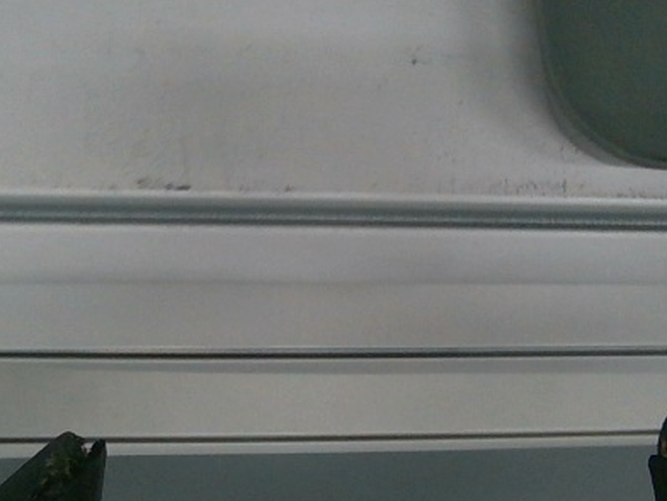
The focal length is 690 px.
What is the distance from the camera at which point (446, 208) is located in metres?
0.20

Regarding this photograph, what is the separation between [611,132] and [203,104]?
0.12m

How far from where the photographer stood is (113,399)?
2.270ft

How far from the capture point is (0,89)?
18.9cm

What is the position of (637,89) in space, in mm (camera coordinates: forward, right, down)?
(205, 88, -46)

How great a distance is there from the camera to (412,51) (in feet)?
0.67

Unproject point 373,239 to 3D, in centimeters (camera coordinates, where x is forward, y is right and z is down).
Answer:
(20.1, 1.2, -0.3)

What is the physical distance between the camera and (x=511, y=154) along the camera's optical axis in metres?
0.20

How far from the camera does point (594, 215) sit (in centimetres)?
20.1

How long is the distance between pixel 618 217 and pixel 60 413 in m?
0.63

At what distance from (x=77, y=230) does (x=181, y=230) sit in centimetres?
2.9

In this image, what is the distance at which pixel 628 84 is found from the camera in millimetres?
205

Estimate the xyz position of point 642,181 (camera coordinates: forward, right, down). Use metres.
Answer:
(0.199, 0.088, -0.019)

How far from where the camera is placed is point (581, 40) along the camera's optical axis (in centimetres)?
20.8

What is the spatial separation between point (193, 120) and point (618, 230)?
126 millimetres

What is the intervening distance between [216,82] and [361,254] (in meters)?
0.06

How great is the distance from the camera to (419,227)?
0.20 meters

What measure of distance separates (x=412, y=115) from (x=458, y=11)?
3.7cm
